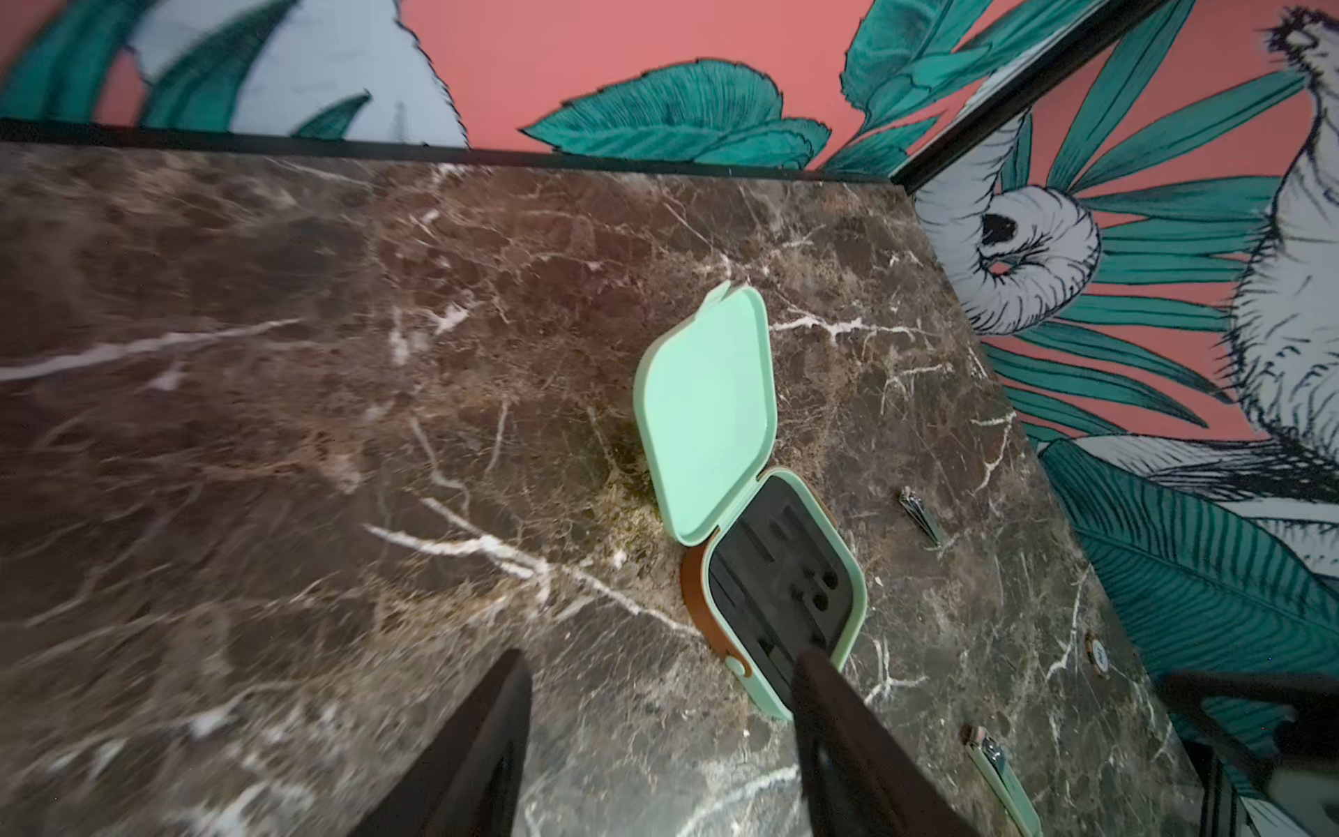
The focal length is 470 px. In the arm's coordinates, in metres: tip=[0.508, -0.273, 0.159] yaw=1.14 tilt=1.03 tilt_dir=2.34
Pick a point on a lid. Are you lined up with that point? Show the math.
Lid: pixel (704, 396)
Going straight down, the gripper lands at: (496, 661)
Offset right in the image ≈ 0.070 m
Offset up in the image ≈ 0.109 m
Image right, in the arm's axes = (cos(yaw), sin(yaw)) = (cos(1.14), sin(1.14)) = (0.418, 0.909)
Image up, in the arm's axes = (-sin(yaw), cos(yaw)) = (-0.909, 0.418)
Move = offset right * image right + offset up * image up = 0.070 * (0.418, 0.909) + 0.109 * (-0.909, 0.418) = (-0.070, 0.109) m
New position = tip + move = (0.508, -0.273) + (-0.070, 0.109) = (0.438, -0.164) m
Distance to move = sqrt((-0.070)^2 + 0.109^2) = 0.130 m
Lined up (within 0.02 m)? 0.130 >= 0.02, so no
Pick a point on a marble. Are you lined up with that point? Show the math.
Marble: pixel (328, 492)
Going straight down, the gripper lands at: (496, 661)
Offset right in the image ≈ -0.074 m
Offset up in the image ≈ 0.056 m
Image right, in the arm's axes = (cos(yaw), sin(yaw)) = (cos(1.14), sin(1.14)) = (0.418, 0.909)
Image up, in the arm's axes = (-sin(yaw), cos(yaw)) = (-0.909, 0.418)
Move = offset right * image right + offset up * image up = -0.074 * (0.418, 0.909) + 0.056 * (-0.909, 0.418) = (-0.082, -0.044) m
New position = tip + move = (0.508, -0.273) + (-0.082, -0.044) = (0.426, -0.317) m
Distance to move = sqrt((-0.082)^2 + (-0.044)^2) = 0.093 m
Lined up (within 0.02 m)? 0.093 >= 0.02, so no
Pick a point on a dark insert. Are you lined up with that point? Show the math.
Dark insert: pixel (778, 582)
Going straight down, the gripper lands at: (496, 661)
Offset right in the image ≈ 0.156 m
Offset up in the image ≈ 0.037 m
Image right, in the arm's axes = (cos(yaw), sin(yaw)) = (cos(1.14), sin(1.14)) = (0.418, 0.909)
Image up, in the arm's axes = (-sin(yaw), cos(yaw)) = (-0.909, 0.418)
Move = offset right * image right + offset up * image up = 0.156 * (0.418, 0.909) + 0.037 * (-0.909, 0.418) = (0.032, 0.157) m
New position = tip + move = (0.508, -0.273) + (0.032, 0.157) = (0.540, -0.116) m
Distance to move = sqrt(0.032^2 + 0.157^2) = 0.160 m
Lined up (within 0.02 m)? 0.160 >= 0.02, so no
